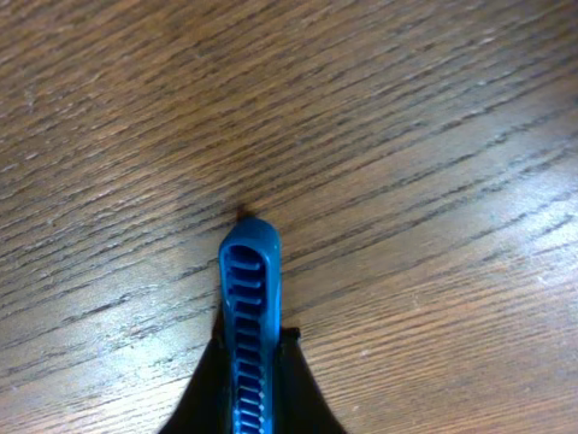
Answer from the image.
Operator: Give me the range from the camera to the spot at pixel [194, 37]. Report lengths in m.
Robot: 0.065 m.
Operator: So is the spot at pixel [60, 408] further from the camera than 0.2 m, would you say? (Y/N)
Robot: N.
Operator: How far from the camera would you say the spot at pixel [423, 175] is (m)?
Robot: 0.080 m.
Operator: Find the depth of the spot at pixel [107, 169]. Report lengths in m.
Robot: 0.073 m.
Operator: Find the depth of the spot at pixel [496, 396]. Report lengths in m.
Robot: 0.114 m.
